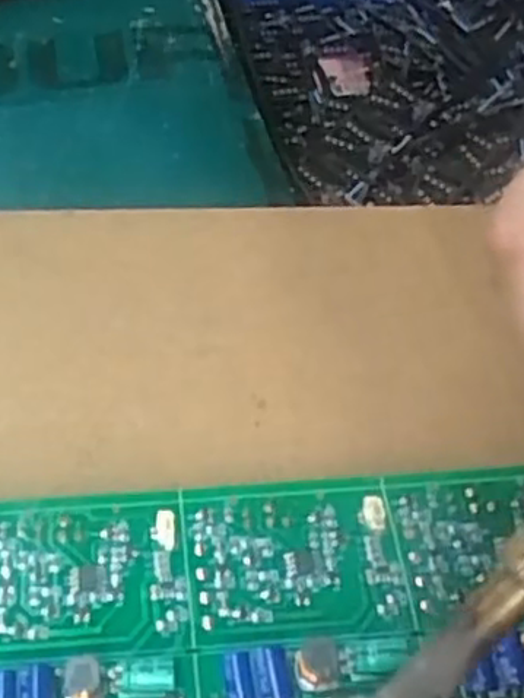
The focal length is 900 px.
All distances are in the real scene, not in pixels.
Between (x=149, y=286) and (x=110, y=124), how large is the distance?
7.6 centimetres

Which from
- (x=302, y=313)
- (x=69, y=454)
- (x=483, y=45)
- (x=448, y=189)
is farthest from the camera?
(x=483, y=45)

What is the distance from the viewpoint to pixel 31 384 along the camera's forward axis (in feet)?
0.769

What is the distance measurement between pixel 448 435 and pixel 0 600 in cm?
11.6

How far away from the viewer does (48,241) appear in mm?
264

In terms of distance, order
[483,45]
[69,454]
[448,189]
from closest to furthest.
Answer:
[69,454], [448,189], [483,45]

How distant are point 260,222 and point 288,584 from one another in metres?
0.119

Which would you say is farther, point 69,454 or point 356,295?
point 356,295

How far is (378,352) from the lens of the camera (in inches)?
9.87

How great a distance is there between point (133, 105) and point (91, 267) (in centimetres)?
7.9

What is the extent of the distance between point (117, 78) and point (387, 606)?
0.207 metres

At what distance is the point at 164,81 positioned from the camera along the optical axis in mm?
315

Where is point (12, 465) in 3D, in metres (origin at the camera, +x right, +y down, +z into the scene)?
(-0.062, 0.029, 0.222)

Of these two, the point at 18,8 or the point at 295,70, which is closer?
the point at 18,8

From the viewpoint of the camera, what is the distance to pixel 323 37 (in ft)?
3.184

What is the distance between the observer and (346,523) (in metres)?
0.205

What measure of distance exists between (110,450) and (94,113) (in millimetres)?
135

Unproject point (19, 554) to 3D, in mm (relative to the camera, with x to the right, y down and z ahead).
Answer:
(-53, 44, 194)

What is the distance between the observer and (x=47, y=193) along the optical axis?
27.8 cm

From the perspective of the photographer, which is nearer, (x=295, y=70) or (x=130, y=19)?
(x=130, y=19)

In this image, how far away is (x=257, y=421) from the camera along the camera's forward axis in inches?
9.25

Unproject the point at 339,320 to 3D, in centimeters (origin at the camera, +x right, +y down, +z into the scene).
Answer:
(2.1, -0.8, 25.6)

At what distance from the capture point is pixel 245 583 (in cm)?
19.6
